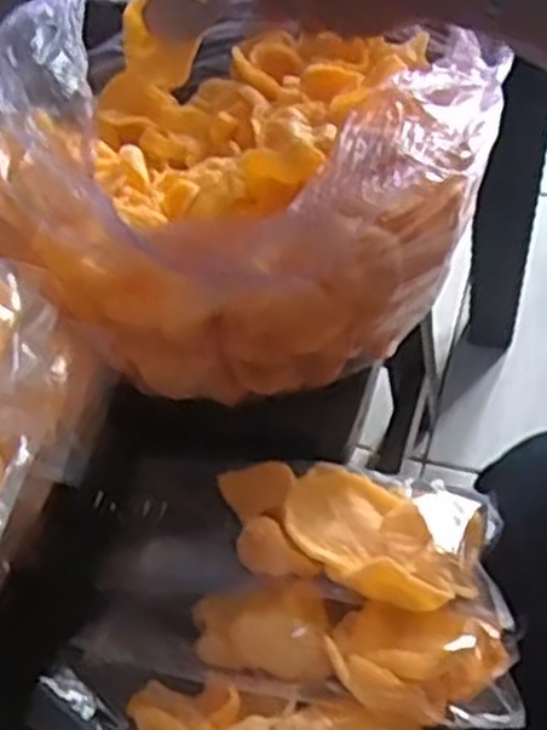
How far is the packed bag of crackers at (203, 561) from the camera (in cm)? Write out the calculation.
Edge pixels: (102, 564), (513, 636)
Real size ≈ 20.0 cm
Size in pixels = √((513 − 102)² + (636 − 564)²) = 417 px
Focal length ≈ 960 px
Depth = focal length × real size ÷ size in pixels = 960 × 20.0 ÷ 417 = 46.0 cm
